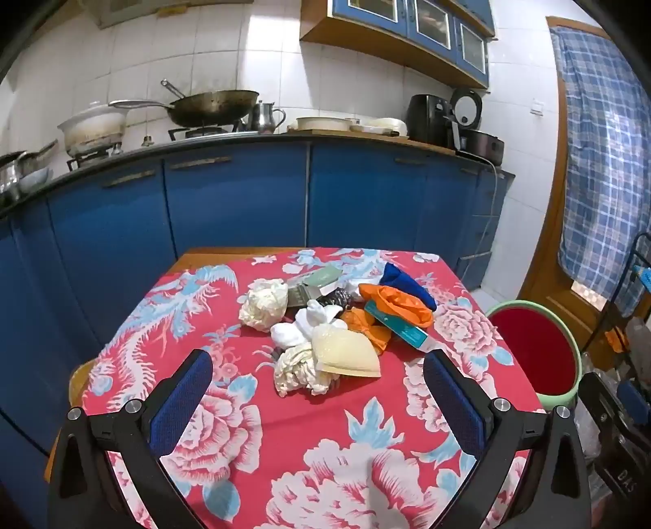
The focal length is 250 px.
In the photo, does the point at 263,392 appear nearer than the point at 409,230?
Yes

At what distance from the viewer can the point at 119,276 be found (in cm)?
53.3

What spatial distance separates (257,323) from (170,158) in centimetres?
48.2

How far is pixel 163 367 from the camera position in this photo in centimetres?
24.3

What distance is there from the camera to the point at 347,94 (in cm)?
100.1

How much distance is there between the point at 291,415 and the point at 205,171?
0.565 meters

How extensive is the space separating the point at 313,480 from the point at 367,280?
27.3 cm

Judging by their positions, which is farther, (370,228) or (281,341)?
(370,228)

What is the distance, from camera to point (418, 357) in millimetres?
274

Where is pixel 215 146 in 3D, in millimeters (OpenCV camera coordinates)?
(-253, -321, 510)

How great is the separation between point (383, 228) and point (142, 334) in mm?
780

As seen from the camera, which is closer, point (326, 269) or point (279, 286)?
point (279, 286)

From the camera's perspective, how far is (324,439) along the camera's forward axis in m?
0.189

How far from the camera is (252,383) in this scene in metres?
0.241

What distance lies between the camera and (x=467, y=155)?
1.005m

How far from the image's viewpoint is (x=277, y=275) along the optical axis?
0.427 m

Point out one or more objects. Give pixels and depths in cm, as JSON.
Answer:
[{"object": "table", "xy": [252, 460], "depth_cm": 16.6}]

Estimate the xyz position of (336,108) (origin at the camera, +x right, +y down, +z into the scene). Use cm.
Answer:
(7.8, -83.5, 102.4)
